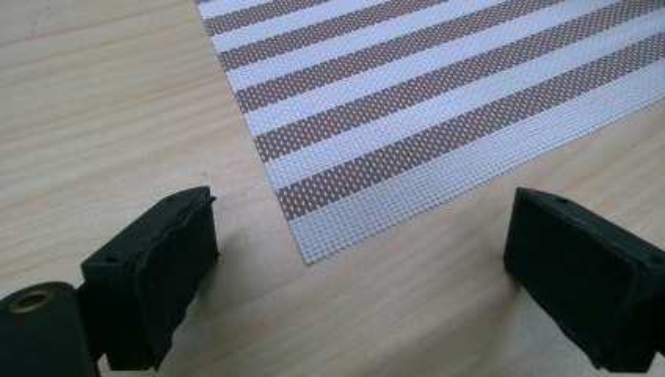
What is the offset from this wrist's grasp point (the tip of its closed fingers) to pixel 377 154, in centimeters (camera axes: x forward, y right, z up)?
(0.1, 0.5, 1.9)

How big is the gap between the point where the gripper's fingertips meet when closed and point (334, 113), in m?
0.037

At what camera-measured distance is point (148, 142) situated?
11.8cm

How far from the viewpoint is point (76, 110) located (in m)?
0.124

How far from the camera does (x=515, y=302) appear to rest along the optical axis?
0.094m

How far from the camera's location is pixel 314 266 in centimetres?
9.8

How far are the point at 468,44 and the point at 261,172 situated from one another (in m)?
0.100

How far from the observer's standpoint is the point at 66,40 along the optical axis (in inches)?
5.57

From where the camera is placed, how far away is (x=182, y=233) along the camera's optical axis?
0.074 meters

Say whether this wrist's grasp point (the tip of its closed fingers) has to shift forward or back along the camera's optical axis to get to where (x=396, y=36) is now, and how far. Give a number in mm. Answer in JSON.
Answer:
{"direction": "forward", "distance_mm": 28}

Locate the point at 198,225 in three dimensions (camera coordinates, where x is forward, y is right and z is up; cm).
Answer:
(8.0, -3.2, -0.9)

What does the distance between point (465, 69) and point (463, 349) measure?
101 millimetres

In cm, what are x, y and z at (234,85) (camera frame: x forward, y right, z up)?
(12.9, -3.7, 3.9)

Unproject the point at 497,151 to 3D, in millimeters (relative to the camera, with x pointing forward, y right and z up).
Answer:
(116, 56, 13)

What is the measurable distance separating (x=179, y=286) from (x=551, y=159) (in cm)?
11.9

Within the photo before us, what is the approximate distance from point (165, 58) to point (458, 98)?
0.116m

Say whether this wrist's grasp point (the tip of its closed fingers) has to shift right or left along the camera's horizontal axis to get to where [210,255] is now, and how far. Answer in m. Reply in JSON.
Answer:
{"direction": "left", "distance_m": 0.042}

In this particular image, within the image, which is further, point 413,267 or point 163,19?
point 163,19

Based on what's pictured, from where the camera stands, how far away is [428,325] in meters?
0.091

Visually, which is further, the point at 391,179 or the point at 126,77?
the point at 126,77

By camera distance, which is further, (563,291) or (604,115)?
(604,115)

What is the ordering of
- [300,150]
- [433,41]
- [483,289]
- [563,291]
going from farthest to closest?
[433,41], [300,150], [483,289], [563,291]

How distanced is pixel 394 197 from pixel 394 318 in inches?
1.42

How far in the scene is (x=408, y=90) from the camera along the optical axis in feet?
0.420

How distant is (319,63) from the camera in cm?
13.4

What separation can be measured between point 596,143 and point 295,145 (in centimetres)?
10.5

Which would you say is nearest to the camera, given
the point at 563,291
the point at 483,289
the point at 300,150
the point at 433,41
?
the point at 563,291
